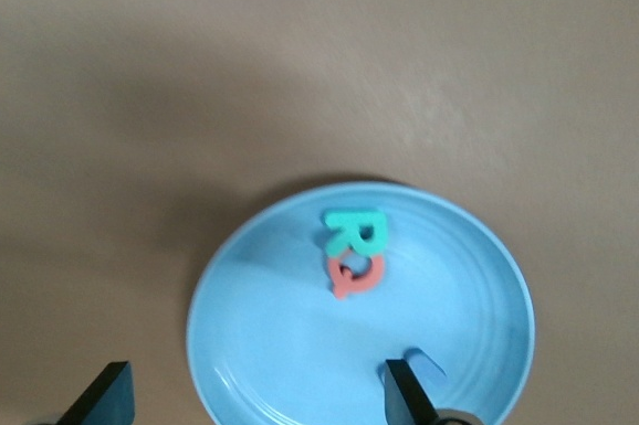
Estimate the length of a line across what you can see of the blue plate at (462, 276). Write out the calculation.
Actual size ≈ 19.3 cm
Edges: (193, 383), (519, 269)
Apparent size = √((519 - 193)² + (383 - 269)²) = 345 px
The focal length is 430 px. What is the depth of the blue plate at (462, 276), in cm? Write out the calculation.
Depth = focal length · actual size / apparent size = 430 · 19.3 / 345 = 24.1 cm
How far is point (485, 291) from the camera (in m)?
0.24
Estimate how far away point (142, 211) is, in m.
0.25
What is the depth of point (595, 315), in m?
0.26
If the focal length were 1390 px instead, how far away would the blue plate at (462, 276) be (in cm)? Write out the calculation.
Depth = focal length · actual size / apparent size = 1390 · 19.3 / 345 = 77.8 cm
